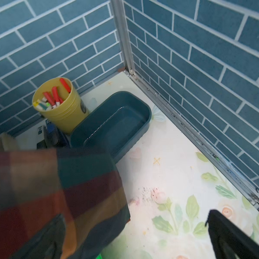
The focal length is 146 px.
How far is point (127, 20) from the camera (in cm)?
51.4
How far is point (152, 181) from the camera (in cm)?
42.0
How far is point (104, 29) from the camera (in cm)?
52.8
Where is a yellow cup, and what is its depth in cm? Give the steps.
Location: (61, 109)
Opposite edges: (47, 119), (75, 89)
Apparent size = √((75 - 47)² + (119 - 89)²) = 41 px
True size ≈ 11.2 cm
Depth = focal length × true size / apparent size = 146 × 11.2 / 41 = 39.9 cm
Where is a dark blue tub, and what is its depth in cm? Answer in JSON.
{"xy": [115, 125], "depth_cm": 51.9}
